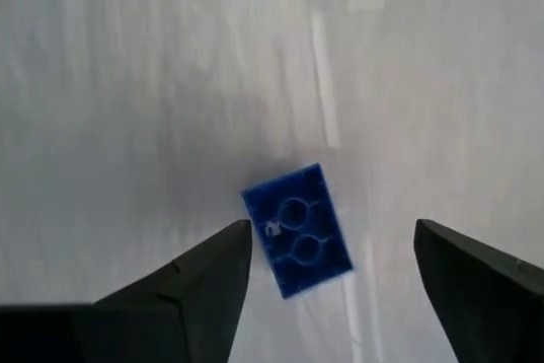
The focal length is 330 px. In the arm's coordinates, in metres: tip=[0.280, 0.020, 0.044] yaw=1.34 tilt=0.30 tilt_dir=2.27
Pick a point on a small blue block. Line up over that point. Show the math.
Small blue block: at (299, 230)
Spot straight below the gripper: (312, 218)
Error right in the picture ≈ -0.005 m
Error up in the picture ≈ -0.005 m
Picture right, in the arm's axes = (cos(yaw), sin(yaw)) = (cos(1.34), sin(1.34)) = (0.229, 0.973)
Picture up, in the arm's axes = (-sin(yaw), cos(yaw)) = (-0.973, 0.229)
Move = error right × picture right + error up × picture up = -0.005 × (0.229, 0.973) + (-0.005) × (-0.973, 0.229) = (0.004, -0.006) m
Goal = tip + move = (0.280, 0.020) + (0.004, -0.006) = (0.284, 0.014) m
Length of the move = √(0.004² + (-0.006)²) = 0.007 m
Lined up before the move (within 0.02 m)? 0.007 < 0.02, so yes
